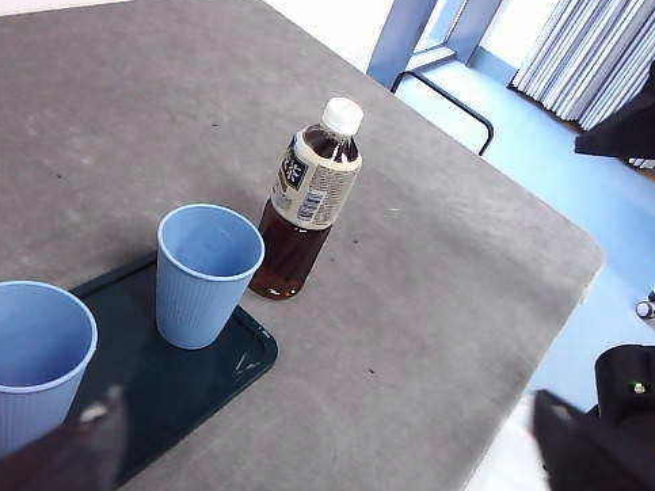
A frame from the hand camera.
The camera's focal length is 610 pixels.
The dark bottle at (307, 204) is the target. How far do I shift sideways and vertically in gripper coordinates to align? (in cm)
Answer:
2.1 centimeters to the left, 7.0 centimeters down
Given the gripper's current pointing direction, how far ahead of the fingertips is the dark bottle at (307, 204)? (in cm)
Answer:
42.5 centimeters
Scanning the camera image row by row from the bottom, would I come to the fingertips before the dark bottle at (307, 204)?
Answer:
yes
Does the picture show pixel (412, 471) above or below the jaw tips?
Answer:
below
